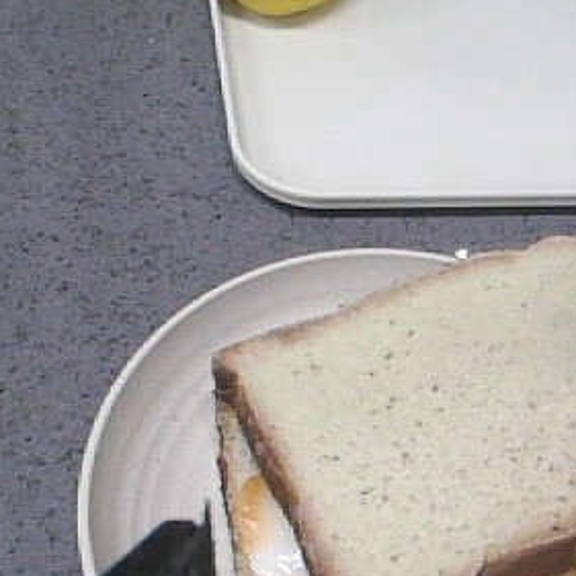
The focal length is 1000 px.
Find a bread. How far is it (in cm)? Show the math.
Location: (466, 435)
Edge pixels: (410, 284), (551, 575)
Apparent size = sqrt((551 - 410)^2 + (575 - 284)^2) = 323 px
Actual size ≈ 10.2 cm
Distance = focal length * actual size / apparent size = 1000 * 10.2 / 323 = 31.6 cm
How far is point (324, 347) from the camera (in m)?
0.31
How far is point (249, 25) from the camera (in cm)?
47.7
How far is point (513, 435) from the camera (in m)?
0.29
